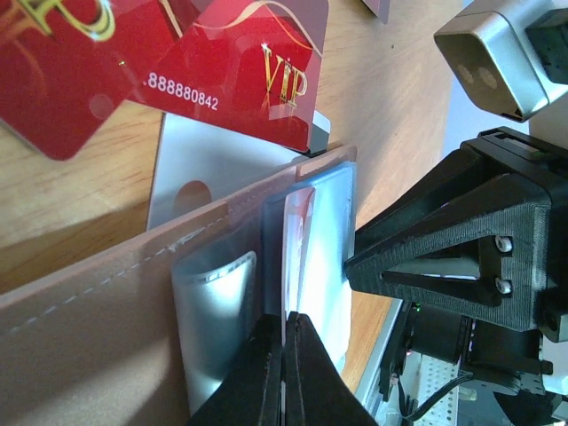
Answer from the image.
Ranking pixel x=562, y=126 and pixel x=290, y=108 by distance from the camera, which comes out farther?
pixel x=562, y=126
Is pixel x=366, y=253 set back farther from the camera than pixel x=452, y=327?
nope
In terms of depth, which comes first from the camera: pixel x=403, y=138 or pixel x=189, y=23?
pixel x=189, y=23
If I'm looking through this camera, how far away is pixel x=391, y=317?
38.4 centimeters
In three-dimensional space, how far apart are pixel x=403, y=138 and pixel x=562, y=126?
14.8 centimeters
